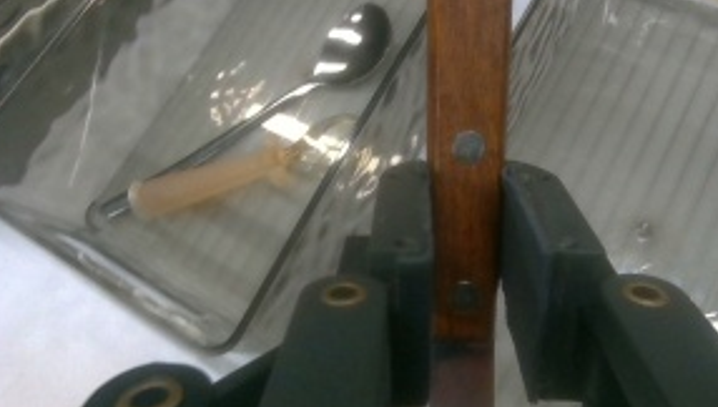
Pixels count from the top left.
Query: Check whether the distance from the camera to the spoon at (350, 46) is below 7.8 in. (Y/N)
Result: N.
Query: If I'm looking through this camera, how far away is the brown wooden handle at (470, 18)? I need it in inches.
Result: ~3.0 in.
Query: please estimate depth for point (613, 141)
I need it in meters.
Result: ~0.251 m.
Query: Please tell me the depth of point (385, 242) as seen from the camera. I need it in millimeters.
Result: ~75 mm.
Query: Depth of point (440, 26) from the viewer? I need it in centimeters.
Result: ~7.8 cm.
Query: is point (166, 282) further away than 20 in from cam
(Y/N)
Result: N.
